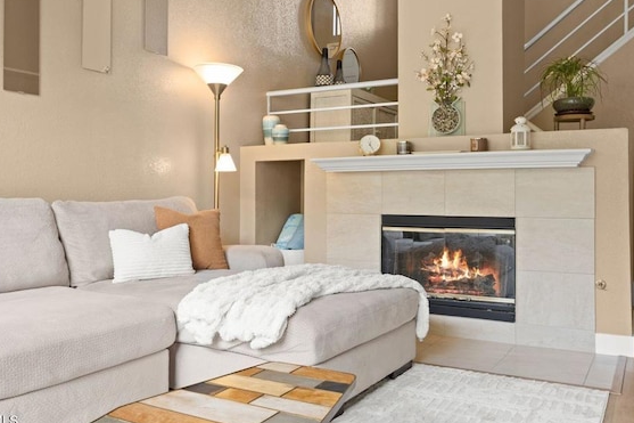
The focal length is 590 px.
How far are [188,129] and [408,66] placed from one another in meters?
1.69

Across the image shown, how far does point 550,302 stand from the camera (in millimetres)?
3680

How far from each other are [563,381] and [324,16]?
4.27 meters

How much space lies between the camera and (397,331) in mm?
2950

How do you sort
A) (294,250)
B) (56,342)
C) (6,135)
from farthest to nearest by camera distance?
(294,250), (6,135), (56,342)

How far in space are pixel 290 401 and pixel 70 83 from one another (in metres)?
2.76

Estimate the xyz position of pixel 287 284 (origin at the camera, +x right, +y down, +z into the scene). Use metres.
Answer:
(-0.13, 0.33, 2.64)

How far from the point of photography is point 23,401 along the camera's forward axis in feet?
6.13

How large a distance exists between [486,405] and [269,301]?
1083mm

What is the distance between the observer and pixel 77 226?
123 inches

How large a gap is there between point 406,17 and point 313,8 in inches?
66.2

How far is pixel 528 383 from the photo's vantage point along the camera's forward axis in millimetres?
2908

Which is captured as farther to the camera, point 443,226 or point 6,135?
point 443,226

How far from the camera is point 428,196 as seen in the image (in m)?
4.07

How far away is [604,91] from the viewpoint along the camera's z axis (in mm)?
4965

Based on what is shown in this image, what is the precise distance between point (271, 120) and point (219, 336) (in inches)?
115

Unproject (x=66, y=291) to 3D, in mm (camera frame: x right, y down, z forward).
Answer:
(-1145, 364, 2726)

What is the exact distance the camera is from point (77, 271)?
10.1 ft

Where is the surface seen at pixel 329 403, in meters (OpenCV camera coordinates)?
(0.03, 0.48, 1.49)

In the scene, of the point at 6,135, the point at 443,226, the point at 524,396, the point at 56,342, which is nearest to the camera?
the point at 56,342

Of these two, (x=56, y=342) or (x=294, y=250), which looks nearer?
(x=56, y=342)

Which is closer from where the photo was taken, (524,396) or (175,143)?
(524,396)

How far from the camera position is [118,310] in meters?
2.33
